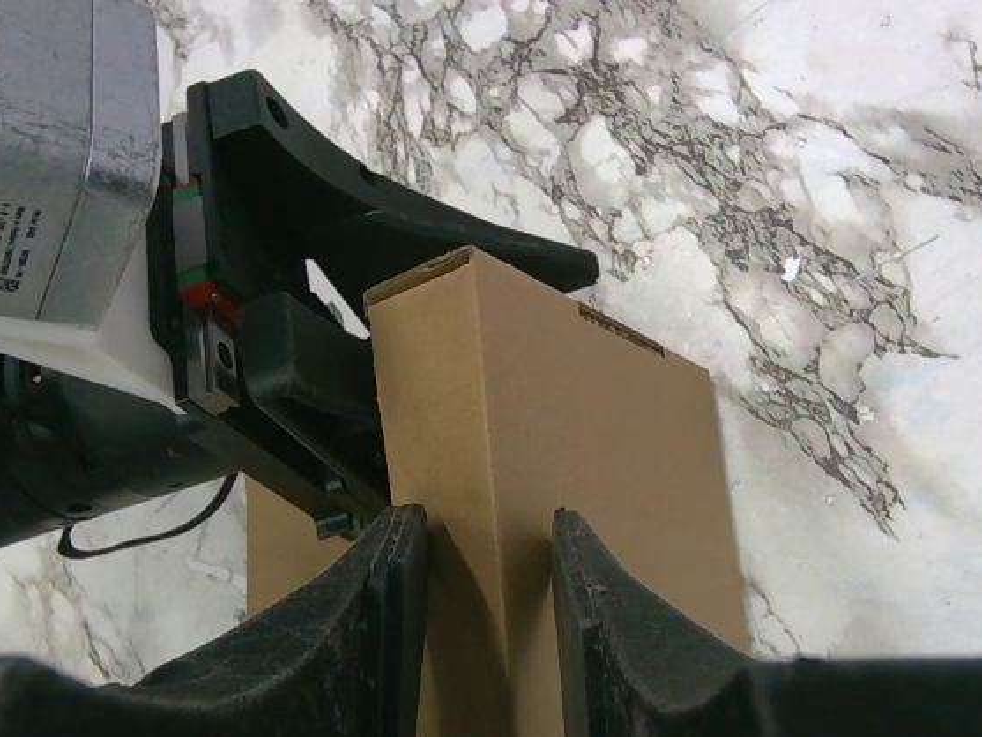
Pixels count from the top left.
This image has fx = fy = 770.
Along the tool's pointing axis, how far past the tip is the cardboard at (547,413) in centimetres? 2.2
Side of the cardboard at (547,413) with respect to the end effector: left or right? right
